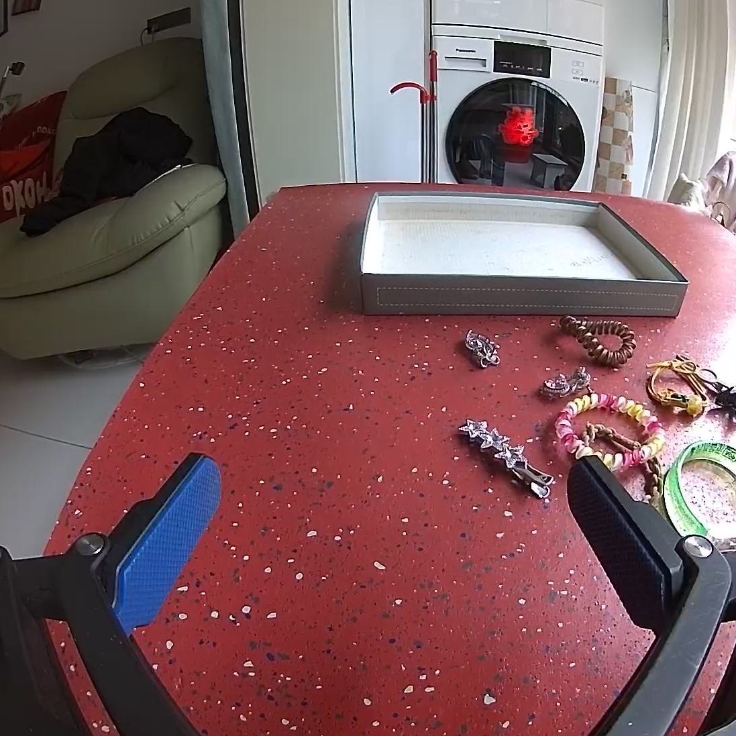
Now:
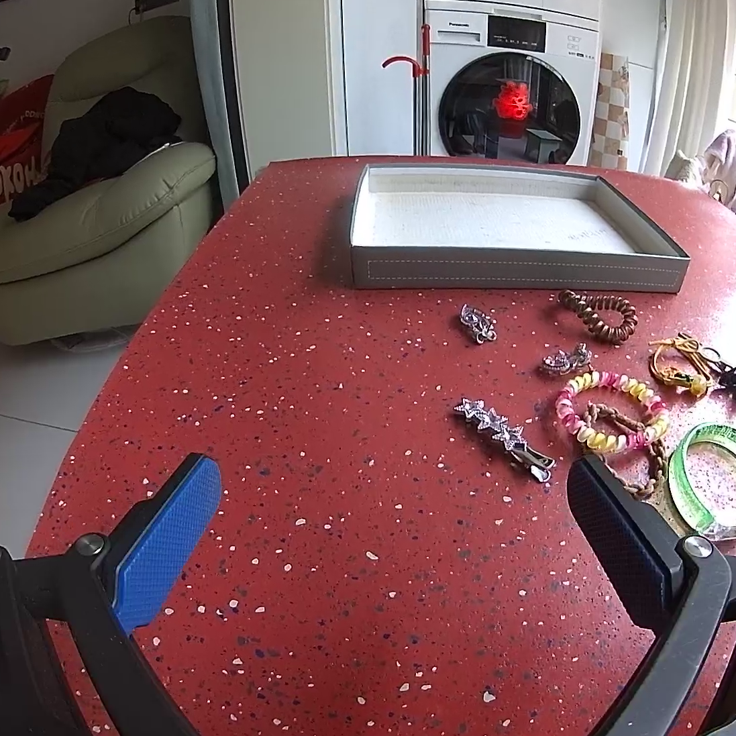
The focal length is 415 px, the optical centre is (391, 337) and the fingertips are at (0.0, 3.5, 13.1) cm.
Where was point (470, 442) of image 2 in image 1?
[473, 461]
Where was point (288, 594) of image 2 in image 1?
[299, 601]
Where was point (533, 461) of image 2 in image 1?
[533, 478]
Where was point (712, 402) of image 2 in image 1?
[708, 422]
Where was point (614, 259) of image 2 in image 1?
[615, 285]
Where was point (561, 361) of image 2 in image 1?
[561, 384]
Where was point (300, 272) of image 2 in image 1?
[311, 298]
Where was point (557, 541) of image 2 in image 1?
[556, 553]
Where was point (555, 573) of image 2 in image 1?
[553, 584]
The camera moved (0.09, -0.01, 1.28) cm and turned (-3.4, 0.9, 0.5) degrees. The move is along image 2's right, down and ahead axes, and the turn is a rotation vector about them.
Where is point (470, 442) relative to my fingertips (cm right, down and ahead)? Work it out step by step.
In image 1: (473, 461)
Lens distortion: small
Corrected for the turn = (473, 461) rotated by (3.4, -0.9, -0.5) degrees = (466, 434)
Parallax in y = 434 - 442 = -8 px, too small to triangulate
Depth: about 20.4 cm
Right of the camera: about 4.0 cm
Down from the camera: about 5.4 cm
From the fingertips = (right, down, depth) - fingertips = (4.0, 5.4, 20.4) - (0.0, 3.5, 13.1) = (4.0, 1.9, 7.3) cm
Between the fingers? no
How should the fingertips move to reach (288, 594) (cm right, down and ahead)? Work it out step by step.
In image 1: (299, 601)
Lens distortion: too large to triangulate
Depth: about 14.5 cm
Right of the camera: about -4.3 cm
Down from the camera: about 10.7 cm
From the fingertips = (right, down, depth) - fingertips = (-4.3, 10.7, 14.5) - (0.0, 3.5, 13.1) = (-4.3, 7.2, 1.4) cm
Between the fingers? no
